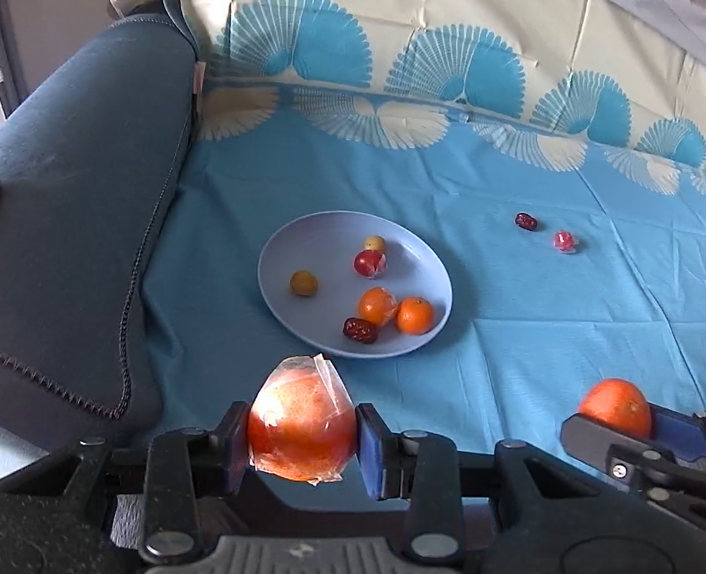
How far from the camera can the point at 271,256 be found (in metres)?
0.453

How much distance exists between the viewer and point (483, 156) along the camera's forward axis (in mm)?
700

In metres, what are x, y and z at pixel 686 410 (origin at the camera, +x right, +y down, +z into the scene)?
(0.406, 0.140, 0.416)

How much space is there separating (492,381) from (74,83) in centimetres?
54.9

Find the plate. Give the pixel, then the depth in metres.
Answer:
(284,239), 0.474 metres

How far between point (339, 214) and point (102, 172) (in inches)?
10.33

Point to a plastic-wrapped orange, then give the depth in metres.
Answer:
(301, 425), 0.126 metres

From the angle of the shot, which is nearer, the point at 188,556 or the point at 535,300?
the point at 188,556

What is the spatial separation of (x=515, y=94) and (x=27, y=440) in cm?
86.9

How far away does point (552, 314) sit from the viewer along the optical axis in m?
0.493

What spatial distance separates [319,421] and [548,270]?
1.631 feet

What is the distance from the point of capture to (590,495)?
2.84 inches

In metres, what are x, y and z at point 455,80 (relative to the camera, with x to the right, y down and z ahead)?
(0.189, -0.365, 0.726)

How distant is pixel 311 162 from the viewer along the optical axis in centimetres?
62.0

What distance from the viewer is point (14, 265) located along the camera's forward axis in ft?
0.778

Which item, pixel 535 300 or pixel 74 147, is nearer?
pixel 74 147

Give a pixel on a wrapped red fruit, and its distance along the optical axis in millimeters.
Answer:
[563, 242], 561 millimeters

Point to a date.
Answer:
[524, 220]

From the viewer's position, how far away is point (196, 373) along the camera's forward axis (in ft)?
1.185

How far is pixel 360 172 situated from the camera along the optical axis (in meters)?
0.618

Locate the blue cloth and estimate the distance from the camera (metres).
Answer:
(589, 335), 0.479 metres
